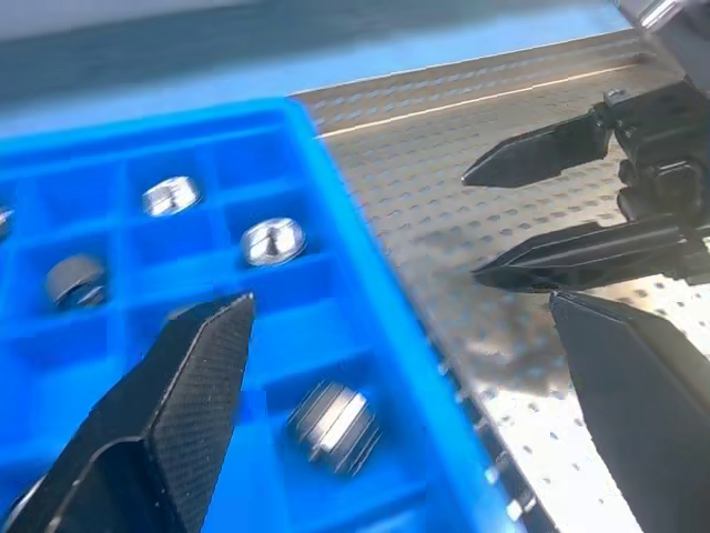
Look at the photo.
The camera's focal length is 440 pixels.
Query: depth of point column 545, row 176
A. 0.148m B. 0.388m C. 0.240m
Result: C. 0.240m
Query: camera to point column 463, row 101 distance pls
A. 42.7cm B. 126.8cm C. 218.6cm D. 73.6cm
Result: A. 42.7cm
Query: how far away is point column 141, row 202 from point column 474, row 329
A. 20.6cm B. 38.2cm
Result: A. 20.6cm
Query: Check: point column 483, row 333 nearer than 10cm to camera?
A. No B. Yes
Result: A. No
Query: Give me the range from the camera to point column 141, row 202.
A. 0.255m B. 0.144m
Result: A. 0.255m
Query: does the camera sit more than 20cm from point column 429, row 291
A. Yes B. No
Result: A. Yes
